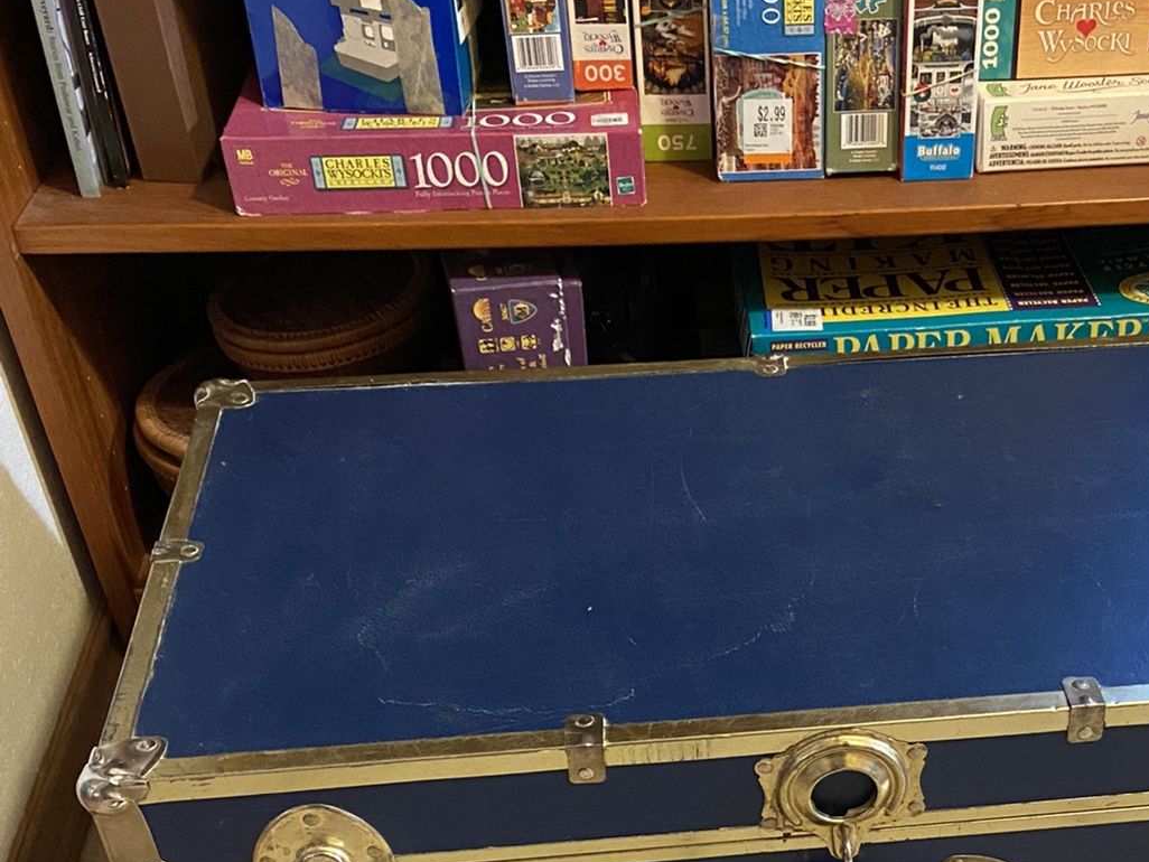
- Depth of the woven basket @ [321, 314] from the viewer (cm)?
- About 191.2 cm
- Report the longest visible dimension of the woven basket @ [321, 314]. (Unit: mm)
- About 180 mm
